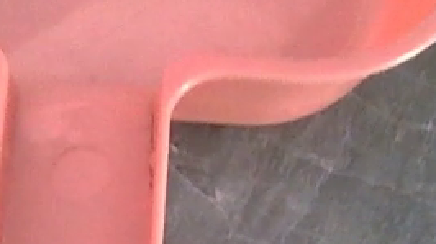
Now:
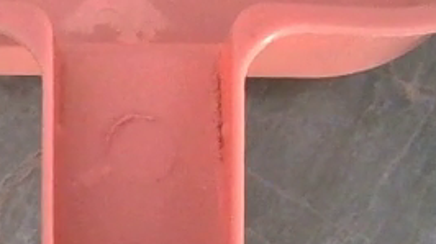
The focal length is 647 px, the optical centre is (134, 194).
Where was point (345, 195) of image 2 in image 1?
out of view
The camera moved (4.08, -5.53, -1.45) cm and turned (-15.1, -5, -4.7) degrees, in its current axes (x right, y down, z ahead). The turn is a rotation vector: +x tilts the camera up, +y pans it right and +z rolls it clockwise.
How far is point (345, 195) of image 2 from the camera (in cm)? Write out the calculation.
In image 1: out of view, so can't triangulate
Depth by eye ≈ 13.6 cm
